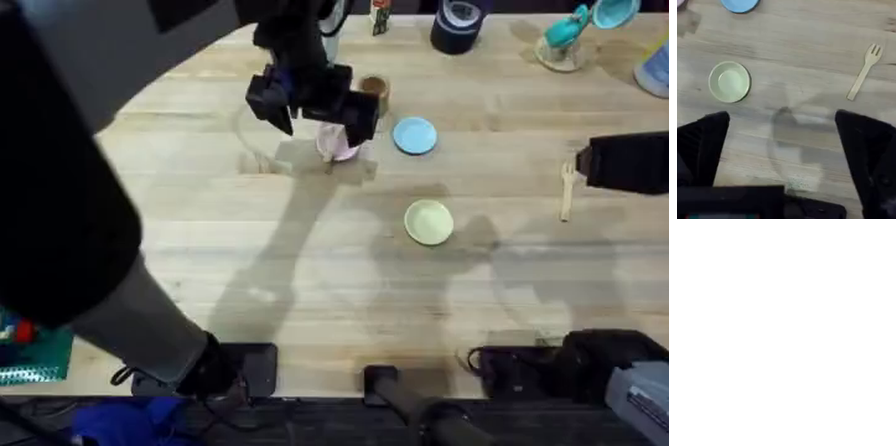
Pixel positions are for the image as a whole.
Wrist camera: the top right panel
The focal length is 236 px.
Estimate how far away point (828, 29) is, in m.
0.444
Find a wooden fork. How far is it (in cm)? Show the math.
Location: (864, 71)
Edges: (850, 100), (878, 44)
Size in the image = sqrt((878 - 850)**2 + (100 - 44)**2) = 63 px
Real size ~ 11.4 cm
Depth = focal length * real size / size in the image = 236 * 11.4 / 63 = 42.7 cm
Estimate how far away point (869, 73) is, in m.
0.437
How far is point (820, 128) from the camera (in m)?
0.443
